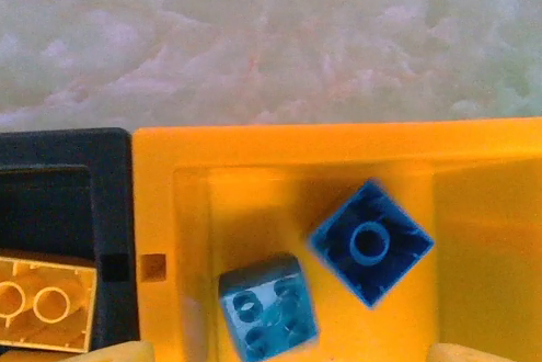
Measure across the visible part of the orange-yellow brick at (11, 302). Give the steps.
True span ~ 3.1 cm
Edges: (7, 343), (16, 258)
Span in pixels = sqrt((16 - 7)**2 + (343 - 258)**2) = 85 px
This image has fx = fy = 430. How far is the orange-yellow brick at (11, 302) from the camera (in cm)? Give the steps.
Depth = focal length * true span / span in pixels = 430 * 3.1 / 85 = 15.7 cm
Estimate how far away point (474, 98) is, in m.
0.194
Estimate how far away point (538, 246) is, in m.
0.122
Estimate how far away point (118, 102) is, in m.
0.183
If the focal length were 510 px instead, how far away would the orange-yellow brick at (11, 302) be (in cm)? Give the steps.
Depth = focal length * true span / span in pixels = 510 * 3.1 / 85 = 18.6 cm
